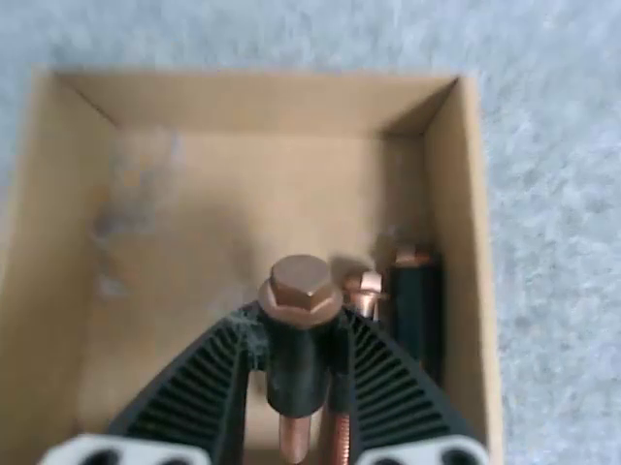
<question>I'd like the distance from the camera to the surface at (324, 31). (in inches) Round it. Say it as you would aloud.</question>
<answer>Nine inches.</answer>
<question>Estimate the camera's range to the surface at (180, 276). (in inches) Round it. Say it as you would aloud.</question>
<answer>Seven inches.</answer>
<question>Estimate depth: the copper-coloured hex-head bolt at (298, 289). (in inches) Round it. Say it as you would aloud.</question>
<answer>Four inches.</answer>
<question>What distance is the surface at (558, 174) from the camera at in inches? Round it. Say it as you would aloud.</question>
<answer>Eight inches.</answer>
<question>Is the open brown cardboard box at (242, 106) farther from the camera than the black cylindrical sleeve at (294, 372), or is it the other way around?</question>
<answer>The open brown cardboard box.</answer>
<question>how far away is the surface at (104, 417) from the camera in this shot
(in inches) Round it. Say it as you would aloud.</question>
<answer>Seven inches.</answer>
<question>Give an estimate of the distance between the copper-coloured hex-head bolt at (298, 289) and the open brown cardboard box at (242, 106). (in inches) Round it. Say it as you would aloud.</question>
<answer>Four inches.</answer>
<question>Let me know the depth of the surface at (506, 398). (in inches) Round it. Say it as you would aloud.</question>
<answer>Seven inches.</answer>
